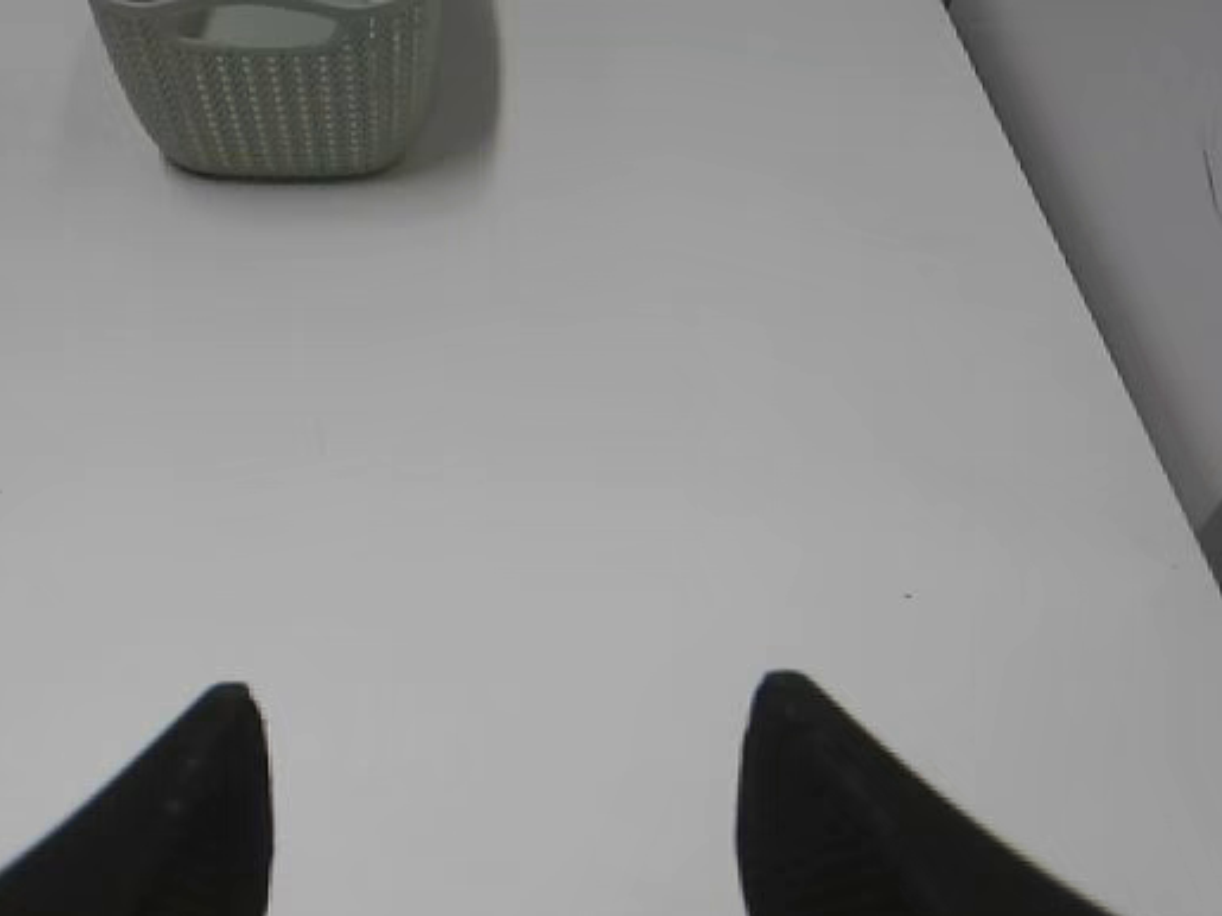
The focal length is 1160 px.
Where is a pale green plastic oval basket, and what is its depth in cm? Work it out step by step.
Position in the image: (271, 107)
Edge pixels: (124, 90), (430, 90)
Apparent size = 430 - 124 = 306 px
Actual size ~ 13.1 cm
Distance = focal length * actual size / apparent size = 1160 * 13.1 / 306 = 49.7 cm
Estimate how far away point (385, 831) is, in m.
0.35
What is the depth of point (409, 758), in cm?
36.1
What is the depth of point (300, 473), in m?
0.43
